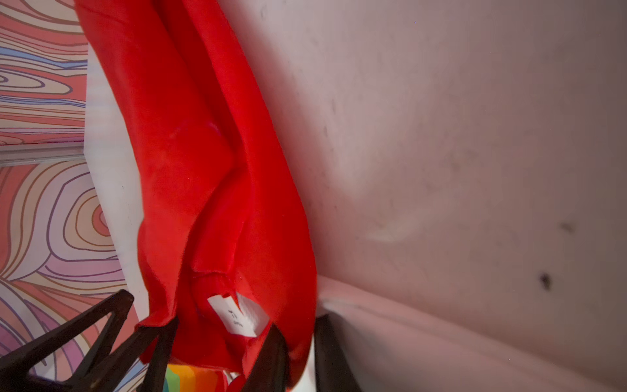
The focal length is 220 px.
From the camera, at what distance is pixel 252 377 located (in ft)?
0.200

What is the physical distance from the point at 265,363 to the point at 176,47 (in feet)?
0.390

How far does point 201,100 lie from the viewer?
0.092 metres

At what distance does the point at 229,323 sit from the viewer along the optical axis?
147 millimetres

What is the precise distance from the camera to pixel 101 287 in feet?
1.895

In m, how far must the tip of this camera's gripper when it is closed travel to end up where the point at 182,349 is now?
0.130

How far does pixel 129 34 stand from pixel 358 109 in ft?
0.345

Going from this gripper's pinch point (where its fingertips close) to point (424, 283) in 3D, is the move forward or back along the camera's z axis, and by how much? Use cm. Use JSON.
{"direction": "back", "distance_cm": 2.8}

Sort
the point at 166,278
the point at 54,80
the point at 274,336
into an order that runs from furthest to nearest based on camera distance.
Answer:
1. the point at 54,80
2. the point at 166,278
3. the point at 274,336

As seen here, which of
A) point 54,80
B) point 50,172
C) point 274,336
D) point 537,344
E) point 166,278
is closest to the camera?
point 537,344

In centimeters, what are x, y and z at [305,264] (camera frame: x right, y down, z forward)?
(0.0, 2.5, 8.6)

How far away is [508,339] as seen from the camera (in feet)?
0.185

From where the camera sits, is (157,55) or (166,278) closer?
(157,55)

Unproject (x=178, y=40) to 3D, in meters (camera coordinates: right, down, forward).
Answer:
(-0.054, -0.062, 0.094)

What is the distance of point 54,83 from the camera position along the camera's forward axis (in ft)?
1.209

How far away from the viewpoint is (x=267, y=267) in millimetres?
86

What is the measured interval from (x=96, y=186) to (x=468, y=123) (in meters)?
0.751

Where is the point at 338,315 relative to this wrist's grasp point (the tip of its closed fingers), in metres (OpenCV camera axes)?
(0.013, -0.005, -0.006)

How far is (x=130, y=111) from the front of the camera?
0.101 metres

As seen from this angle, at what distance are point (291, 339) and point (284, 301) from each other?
0.045 ft

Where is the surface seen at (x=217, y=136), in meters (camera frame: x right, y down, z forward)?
(-0.036, -0.023, 0.090)

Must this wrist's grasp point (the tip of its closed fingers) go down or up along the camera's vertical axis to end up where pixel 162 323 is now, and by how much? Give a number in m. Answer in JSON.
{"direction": "down", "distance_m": 0.036}

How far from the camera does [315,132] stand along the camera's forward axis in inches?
3.02

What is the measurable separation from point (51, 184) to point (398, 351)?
820 millimetres

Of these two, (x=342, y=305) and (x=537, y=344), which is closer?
(x=537, y=344)
